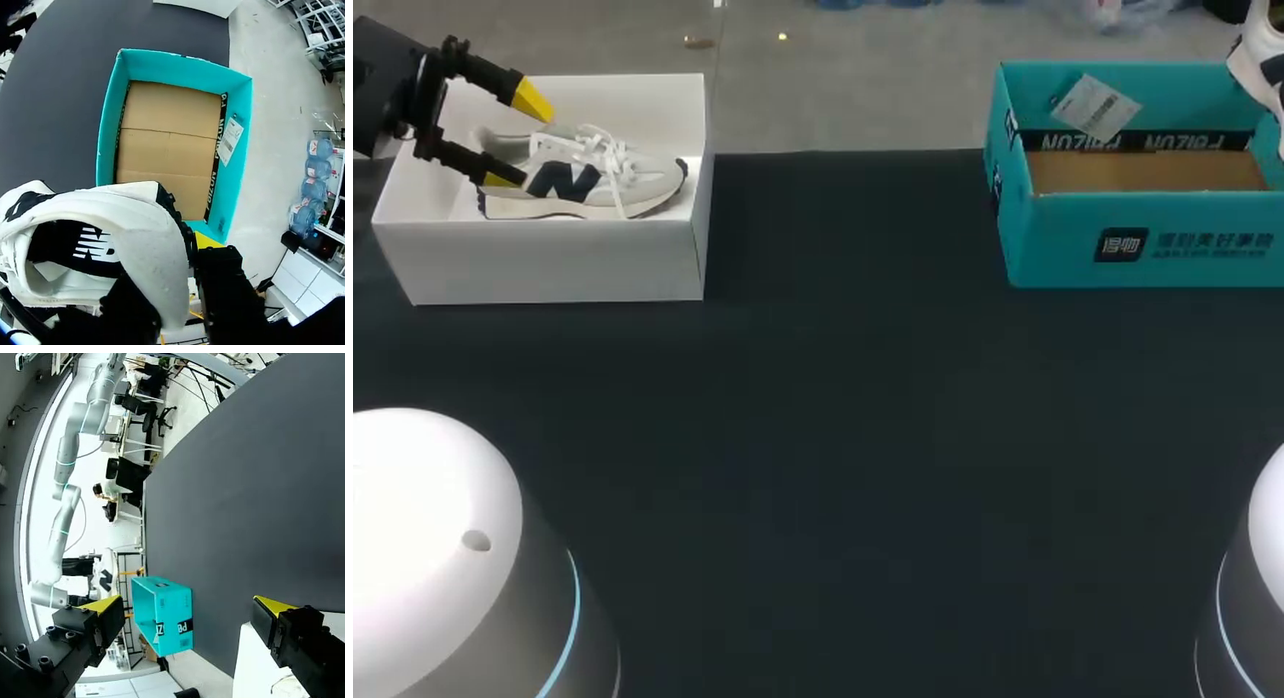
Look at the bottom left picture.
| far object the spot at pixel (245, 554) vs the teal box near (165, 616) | teal box near (165, 616) |
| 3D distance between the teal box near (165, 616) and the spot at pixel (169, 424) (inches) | 128 |
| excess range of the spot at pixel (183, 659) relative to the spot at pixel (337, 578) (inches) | 78 |
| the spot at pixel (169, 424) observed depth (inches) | 117 |
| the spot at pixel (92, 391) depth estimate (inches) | 21 |
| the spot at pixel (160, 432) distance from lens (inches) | 130 |
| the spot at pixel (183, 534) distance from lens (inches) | 30 |
